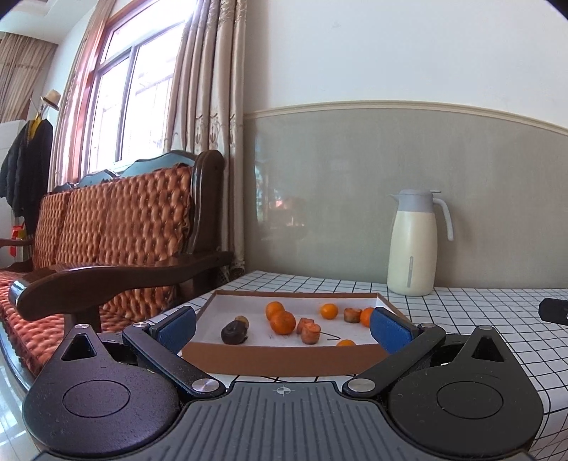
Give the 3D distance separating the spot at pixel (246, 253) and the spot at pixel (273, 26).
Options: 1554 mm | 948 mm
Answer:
948 mm
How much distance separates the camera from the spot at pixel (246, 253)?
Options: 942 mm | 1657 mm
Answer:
942 mm
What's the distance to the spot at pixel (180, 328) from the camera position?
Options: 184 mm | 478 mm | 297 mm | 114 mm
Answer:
114 mm
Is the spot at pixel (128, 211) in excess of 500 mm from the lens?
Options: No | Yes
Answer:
Yes
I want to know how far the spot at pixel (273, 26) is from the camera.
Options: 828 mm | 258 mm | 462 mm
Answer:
828 mm
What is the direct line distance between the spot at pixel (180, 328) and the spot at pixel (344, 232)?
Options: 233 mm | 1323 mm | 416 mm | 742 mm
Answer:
742 mm
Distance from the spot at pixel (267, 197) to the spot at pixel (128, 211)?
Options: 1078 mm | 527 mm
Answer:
527 mm
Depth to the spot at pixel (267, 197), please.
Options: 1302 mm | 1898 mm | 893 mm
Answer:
893 mm
